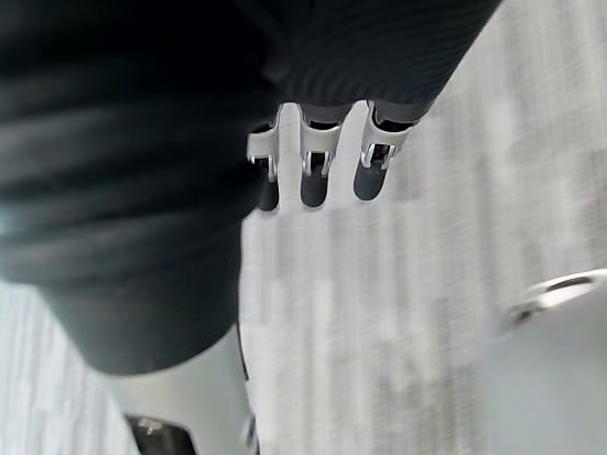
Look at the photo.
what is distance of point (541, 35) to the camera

About 55 centimeters

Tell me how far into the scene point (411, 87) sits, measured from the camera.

About 9 centimeters

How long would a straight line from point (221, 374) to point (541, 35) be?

About 72 centimeters

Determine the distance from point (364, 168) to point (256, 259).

About 59 centimeters

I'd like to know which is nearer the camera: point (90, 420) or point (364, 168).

Point (364, 168)

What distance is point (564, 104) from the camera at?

About 53 centimeters

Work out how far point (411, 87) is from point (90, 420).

About 115 centimeters

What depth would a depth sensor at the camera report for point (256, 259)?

About 74 centimeters

